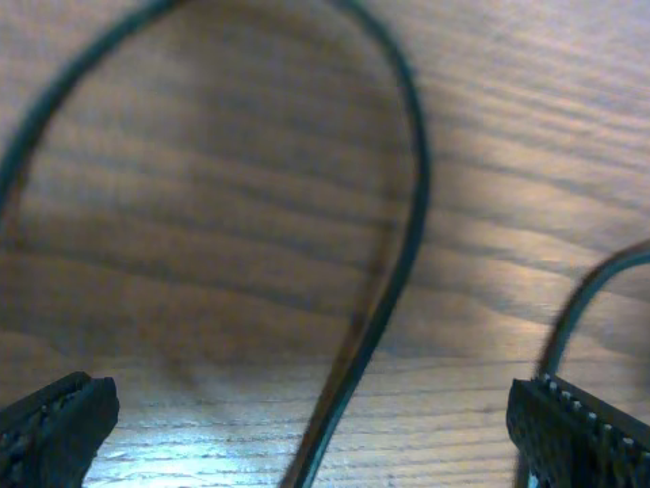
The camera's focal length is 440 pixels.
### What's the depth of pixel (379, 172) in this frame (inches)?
Pixel (379, 172) sits about 5.3 inches away.

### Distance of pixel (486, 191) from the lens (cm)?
14.7 centimetres.

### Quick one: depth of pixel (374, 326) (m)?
That's 0.132 metres.

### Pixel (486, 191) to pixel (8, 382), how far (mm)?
About 146 millimetres, straight-line.

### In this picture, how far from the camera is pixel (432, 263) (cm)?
14.0 centimetres from the camera.

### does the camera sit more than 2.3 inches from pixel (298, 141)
yes

